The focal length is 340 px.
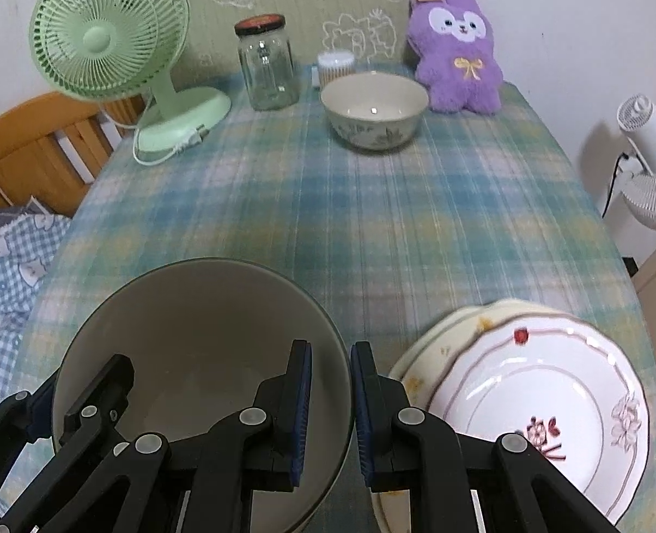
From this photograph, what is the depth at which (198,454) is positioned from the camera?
0.067 meters

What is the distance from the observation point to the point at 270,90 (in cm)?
42.9

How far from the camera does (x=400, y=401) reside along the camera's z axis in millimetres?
86

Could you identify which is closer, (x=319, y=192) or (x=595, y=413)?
(x=595, y=413)

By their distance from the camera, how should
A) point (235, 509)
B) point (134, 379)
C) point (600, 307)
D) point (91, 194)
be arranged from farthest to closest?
point (91, 194)
point (600, 307)
point (134, 379)
point (235, 509)

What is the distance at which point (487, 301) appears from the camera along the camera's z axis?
10.40 inches

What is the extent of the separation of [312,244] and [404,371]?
0.504 feet

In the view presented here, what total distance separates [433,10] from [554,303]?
1.383 ft

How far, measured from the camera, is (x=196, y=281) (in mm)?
147

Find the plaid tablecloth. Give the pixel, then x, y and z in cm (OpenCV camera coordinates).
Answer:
(412,220), at (8.3, -4.4, 31.9)

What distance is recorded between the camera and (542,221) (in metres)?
0.307

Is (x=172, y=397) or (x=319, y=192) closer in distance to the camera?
(x=172, y=397)

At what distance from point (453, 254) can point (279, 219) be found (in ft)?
0.562

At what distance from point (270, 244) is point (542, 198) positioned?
30.9 centimetres

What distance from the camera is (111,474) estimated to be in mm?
52

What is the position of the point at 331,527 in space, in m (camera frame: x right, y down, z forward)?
(0.002, 0.177, 0.178)

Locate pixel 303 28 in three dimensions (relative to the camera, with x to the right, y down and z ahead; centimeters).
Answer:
(-4.2, -39.8, 45.8)

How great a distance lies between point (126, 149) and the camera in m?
0.453
